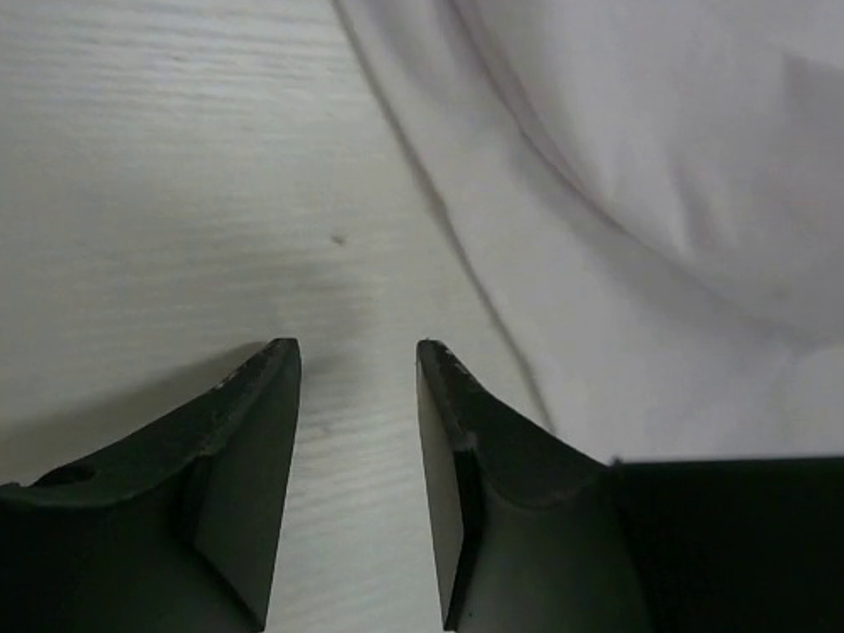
| fingers to the garment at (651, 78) forward along the tool axis | 103 millimetres |
| the garment lateral displacement relative to the gripper | right 94 millimetres |
